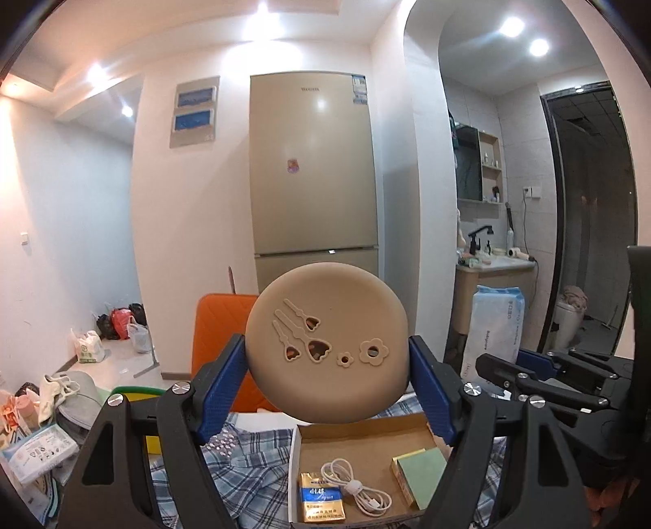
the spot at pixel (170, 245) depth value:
1.36 meters
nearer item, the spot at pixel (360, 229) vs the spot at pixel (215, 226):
the spot at pixel (360, 229)
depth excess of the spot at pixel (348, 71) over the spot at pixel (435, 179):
0.21 meters
